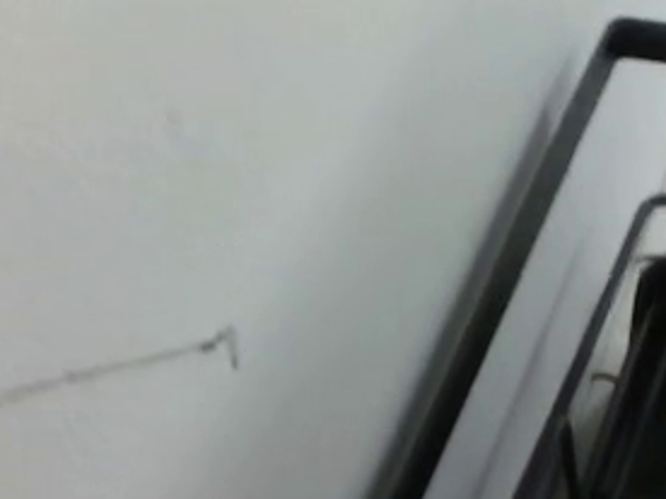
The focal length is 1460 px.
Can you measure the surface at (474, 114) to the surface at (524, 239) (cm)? 3.6 cm.
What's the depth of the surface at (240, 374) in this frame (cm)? 23.0 cm.
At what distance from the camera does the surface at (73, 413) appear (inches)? 7.5 in.
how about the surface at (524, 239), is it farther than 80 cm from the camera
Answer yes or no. No.
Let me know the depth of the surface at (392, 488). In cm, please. 28.7 cm.
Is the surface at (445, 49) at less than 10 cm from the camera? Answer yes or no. No.
